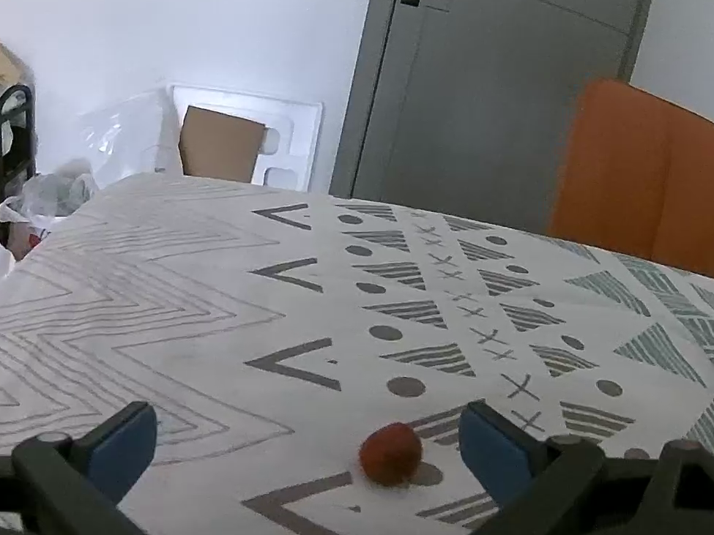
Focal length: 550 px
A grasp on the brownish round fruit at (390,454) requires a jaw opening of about 2.6 cm.
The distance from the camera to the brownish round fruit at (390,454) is 20.6 cm.
